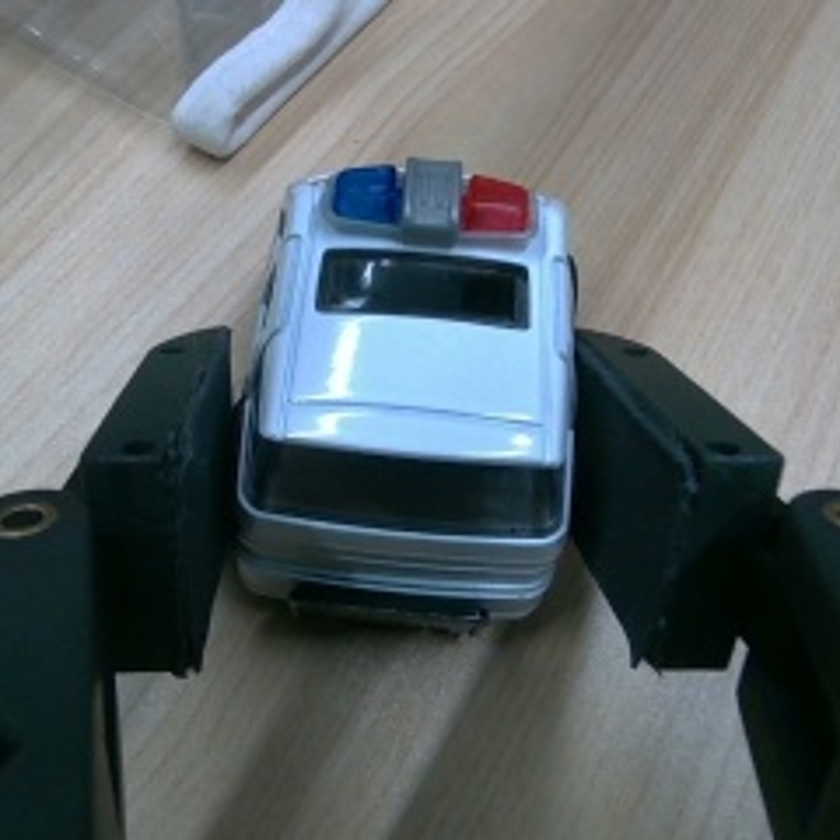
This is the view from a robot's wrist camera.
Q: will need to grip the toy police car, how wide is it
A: About 3.6 cm across.
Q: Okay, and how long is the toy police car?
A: My estimate is 5.4 cm.
